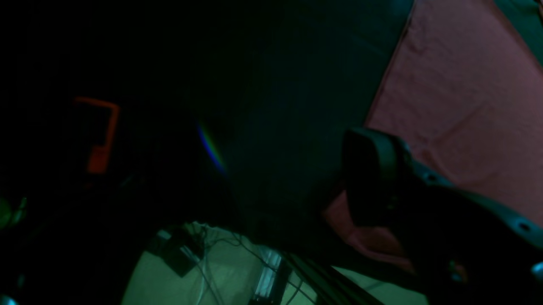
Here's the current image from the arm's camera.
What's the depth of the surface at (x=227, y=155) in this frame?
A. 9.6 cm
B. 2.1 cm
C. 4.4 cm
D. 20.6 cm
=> D
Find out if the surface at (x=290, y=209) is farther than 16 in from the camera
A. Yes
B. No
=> B
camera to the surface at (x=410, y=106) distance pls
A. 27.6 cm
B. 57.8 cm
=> A
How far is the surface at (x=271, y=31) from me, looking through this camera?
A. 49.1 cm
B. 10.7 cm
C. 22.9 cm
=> C
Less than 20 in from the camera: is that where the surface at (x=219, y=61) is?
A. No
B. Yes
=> B
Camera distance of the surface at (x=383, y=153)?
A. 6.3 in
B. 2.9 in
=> B
